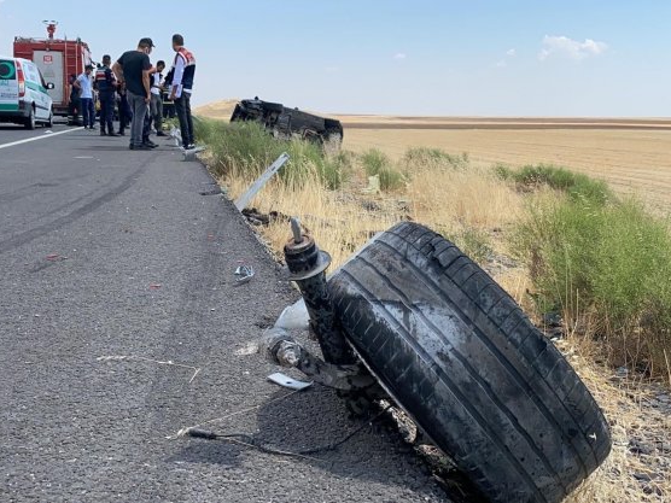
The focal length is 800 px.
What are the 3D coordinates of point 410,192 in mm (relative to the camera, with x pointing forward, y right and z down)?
(13236, 1251, -980)

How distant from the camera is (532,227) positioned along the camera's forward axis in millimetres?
6882

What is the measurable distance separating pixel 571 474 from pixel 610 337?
2.60 m

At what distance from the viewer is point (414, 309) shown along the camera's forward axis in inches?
99.5

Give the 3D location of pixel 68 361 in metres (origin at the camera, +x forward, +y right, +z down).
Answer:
(3.36, -1.12, 0.46)

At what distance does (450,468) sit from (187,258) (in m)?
3.21

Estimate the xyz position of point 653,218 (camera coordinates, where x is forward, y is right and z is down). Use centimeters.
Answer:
(679, 271, -28)

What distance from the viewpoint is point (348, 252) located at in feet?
20.5

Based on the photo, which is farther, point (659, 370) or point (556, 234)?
point (556, 234)

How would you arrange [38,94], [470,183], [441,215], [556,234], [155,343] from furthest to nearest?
[38,94] → [470,183] → [441,215] → [556,234] → [155,343]

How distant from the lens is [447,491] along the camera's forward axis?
2568 mm

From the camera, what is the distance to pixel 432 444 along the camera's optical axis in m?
2.52

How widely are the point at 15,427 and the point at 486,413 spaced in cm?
156

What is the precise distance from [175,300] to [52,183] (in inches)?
228

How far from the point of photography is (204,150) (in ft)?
50.4

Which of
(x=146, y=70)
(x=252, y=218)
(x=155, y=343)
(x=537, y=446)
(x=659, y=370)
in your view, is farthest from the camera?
(x=146, y=70)

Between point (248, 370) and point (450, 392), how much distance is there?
121 cm

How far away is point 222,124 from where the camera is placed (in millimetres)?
18830

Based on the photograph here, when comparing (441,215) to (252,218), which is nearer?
(252,218)

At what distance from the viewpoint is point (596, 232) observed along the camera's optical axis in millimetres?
6090

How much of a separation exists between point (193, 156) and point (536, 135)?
1986 inches

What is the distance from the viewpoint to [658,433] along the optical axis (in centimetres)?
382
